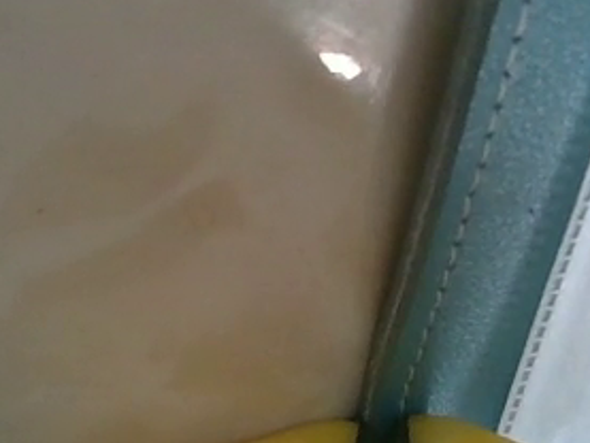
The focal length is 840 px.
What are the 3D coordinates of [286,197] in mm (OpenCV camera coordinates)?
(-1, -2, 68)

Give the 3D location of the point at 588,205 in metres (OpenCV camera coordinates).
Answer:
(0.028, -0.001, 0.077)

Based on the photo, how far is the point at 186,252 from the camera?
67 millimetres

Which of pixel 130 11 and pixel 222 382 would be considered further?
pixel 222 382

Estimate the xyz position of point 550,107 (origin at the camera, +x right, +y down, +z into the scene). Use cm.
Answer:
(2.1, -0.9, 6.7)

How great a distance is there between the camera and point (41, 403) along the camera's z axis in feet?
0.233

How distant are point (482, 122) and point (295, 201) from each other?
16 mm

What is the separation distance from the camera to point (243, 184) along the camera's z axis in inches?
2.57

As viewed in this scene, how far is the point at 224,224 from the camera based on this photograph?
2.64 inches

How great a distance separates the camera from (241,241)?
0.069m

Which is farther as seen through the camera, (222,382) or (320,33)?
(222,382)

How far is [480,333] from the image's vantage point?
84mm

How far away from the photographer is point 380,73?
6.4cm

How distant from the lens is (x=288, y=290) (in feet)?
0.248

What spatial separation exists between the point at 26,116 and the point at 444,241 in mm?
37

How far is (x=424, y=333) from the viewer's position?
8.1cm

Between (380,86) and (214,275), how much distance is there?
2.1 cm

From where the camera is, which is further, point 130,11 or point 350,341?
point 350,341

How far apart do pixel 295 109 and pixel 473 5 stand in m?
0.016
